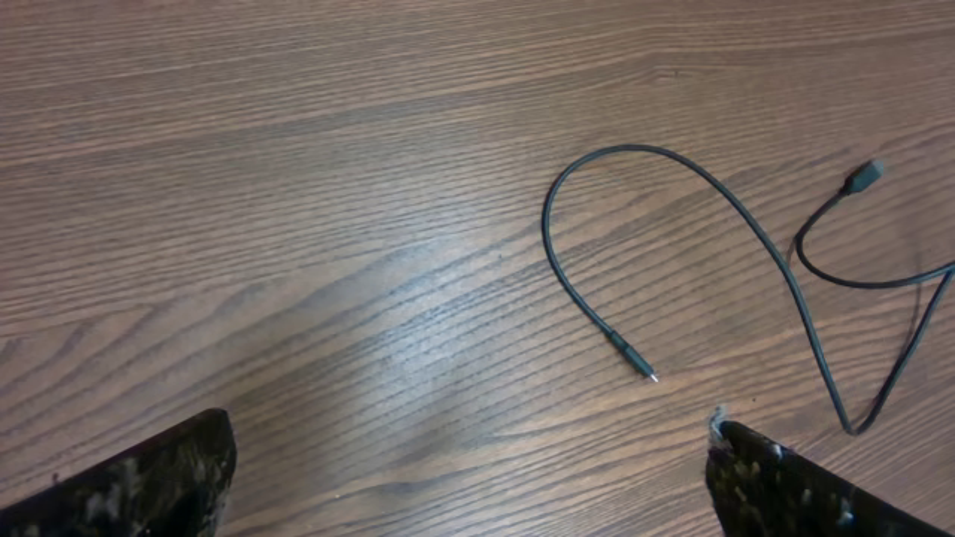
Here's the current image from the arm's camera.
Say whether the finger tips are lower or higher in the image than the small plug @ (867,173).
The finger tips are lower in the image.
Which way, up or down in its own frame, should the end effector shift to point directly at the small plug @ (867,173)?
For pointing at the small plug @ (867,173), the required vertical shift in the gripper frame is down.
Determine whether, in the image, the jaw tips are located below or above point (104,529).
In the image, the jaw tips are above point (104,529).
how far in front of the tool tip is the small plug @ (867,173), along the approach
The approach depth from the fingertips to the small plug @ (867,173) is about 30.5 cm.
